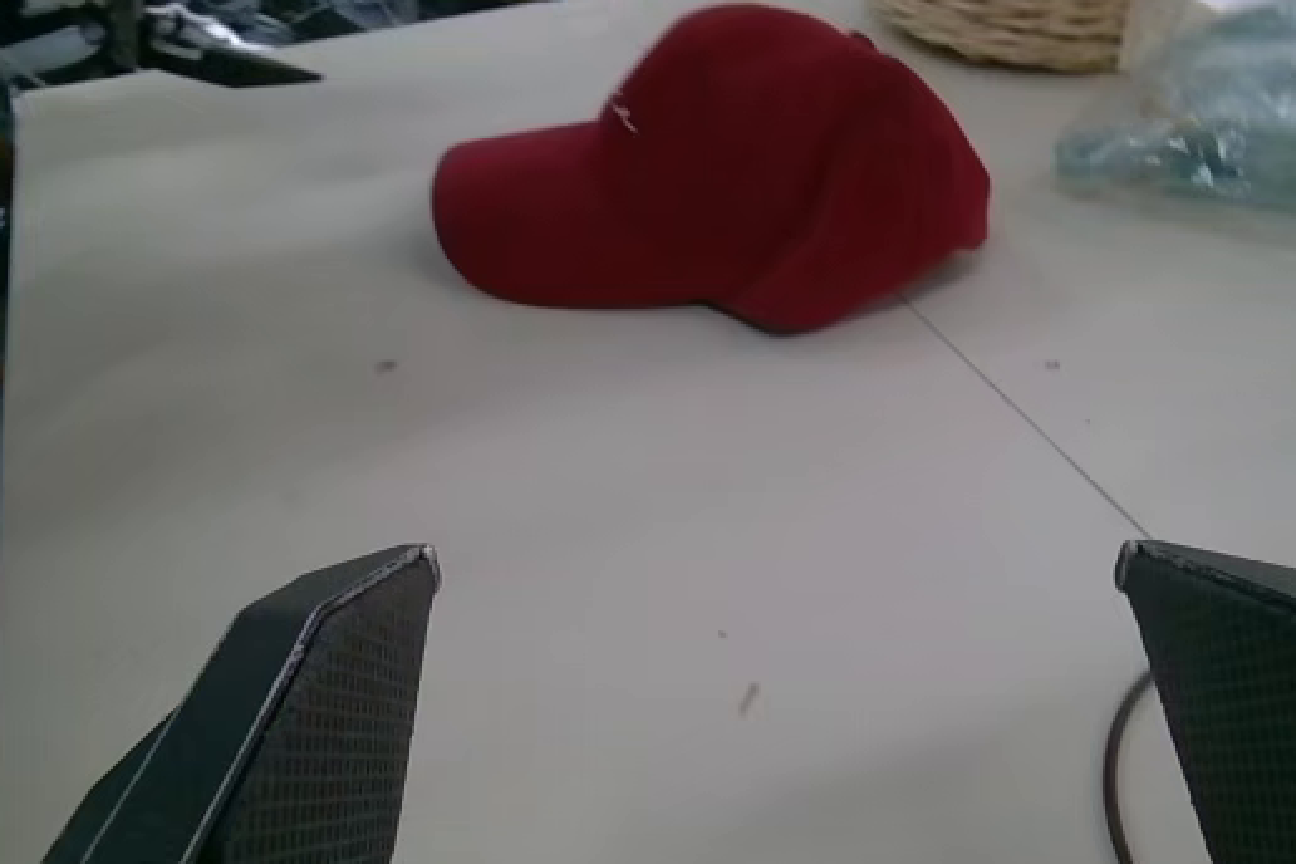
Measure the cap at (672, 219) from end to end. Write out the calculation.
Physical size ≈ 20.1 cm
Edges: (525, 302), (920, 82)
Size in the image = sqrt((920 - 525)^2 + (302 - 82)^2) = 452 px
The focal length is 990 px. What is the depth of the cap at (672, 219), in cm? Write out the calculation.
Distance from the camera = focal length * physical size / size in the image = 990 * 20.1 / 452 = 44.0 cm
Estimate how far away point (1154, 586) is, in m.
0.10
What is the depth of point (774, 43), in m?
0.42
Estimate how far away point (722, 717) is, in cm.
30.3
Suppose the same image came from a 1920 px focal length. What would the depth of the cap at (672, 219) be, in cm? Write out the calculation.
Distance from the camera = focal length * physical size / size in the image = 1920 * 20.1 / 452 = 85.4 cm
